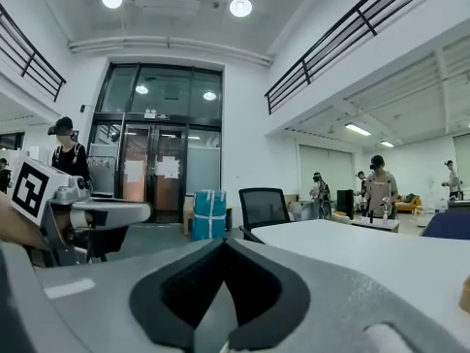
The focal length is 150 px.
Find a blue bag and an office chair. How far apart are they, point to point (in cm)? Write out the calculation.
Blue bag: pixel (209, 214), depth ≈ 240.0 cm
Office chair: pixel (263, 208), depth ≈ 132.9 cm
Difference in the image plane ≈ 71.9 cm
Depth difference = 240.0 - 132.9 = 107.1 cm
Straight-line distance = √(difference in the image plane² + depth difference²) = √(71.9² + 107.1²) = 129.0 cm
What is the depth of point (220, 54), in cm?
365.1
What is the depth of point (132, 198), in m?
3.237
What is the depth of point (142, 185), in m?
3.333
